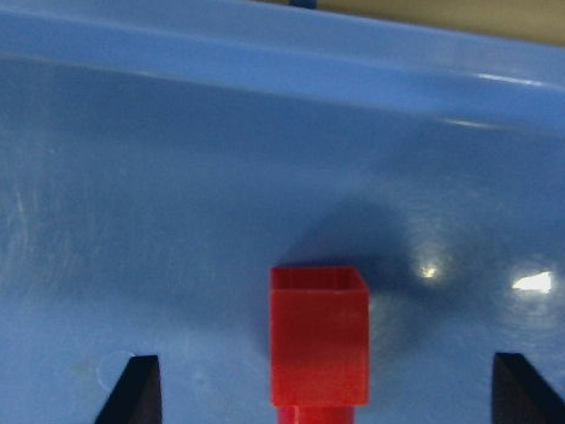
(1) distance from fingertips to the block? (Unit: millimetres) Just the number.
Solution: 12
